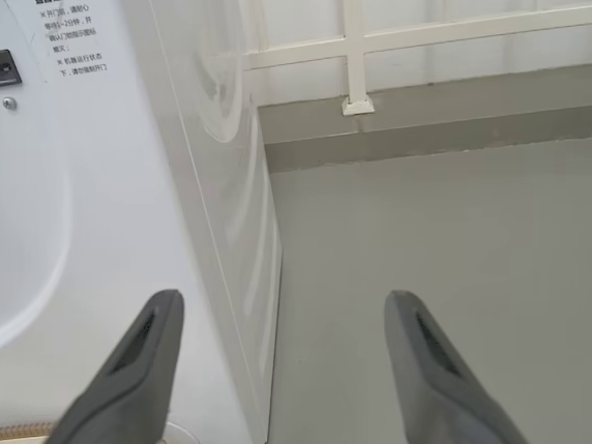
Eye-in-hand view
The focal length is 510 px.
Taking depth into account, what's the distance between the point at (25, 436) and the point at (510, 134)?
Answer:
about 1.017 m
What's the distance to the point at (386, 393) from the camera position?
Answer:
about 0.625 m
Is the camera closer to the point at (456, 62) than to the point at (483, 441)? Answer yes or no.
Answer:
no
